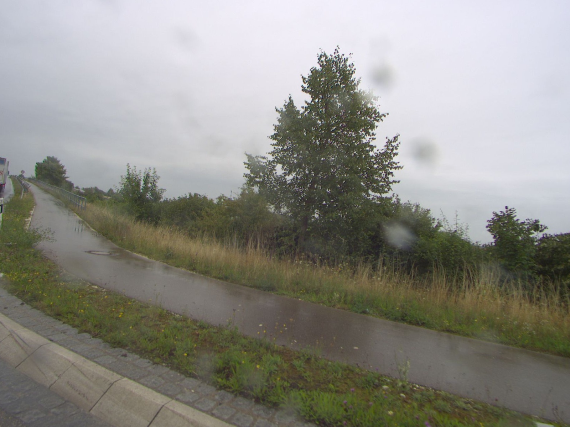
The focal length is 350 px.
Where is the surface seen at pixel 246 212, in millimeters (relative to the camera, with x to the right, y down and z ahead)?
(-1821, -30, 16337)

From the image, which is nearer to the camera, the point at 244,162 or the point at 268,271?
the point at 268,271

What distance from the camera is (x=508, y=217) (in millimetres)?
10319

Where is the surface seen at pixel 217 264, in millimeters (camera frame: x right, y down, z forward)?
(-1687, 1218, 8606)

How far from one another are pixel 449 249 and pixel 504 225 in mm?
1773

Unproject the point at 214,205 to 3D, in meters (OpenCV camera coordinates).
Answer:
(-4.02, -0.47, 19.87)

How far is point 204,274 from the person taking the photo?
7.76 metres

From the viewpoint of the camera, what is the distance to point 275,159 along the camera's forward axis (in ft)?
36.6

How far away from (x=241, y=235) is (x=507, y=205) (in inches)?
377

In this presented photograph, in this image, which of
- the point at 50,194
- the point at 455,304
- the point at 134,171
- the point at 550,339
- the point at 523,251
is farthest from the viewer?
the point at 50,194

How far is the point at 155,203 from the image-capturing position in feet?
74.7

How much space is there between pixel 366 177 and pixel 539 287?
5446mm

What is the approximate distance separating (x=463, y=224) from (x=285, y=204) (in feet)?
19.5

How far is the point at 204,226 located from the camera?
54.5 ft

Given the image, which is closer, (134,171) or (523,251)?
(523,251)

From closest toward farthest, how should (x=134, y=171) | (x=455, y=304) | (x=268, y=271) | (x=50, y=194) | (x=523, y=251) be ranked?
(x=455, y=304) → (x=268, y=271) → (x=523, y=251) → (x=134, y=171) → (x=50, y=194)

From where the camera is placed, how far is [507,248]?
10221 mm

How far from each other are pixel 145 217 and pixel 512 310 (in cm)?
1994

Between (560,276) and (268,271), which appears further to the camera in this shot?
(560,276)

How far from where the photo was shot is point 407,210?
14.4 m

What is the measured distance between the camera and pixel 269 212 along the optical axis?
1360cm

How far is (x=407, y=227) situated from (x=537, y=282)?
398 centimetres

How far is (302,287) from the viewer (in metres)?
7.00
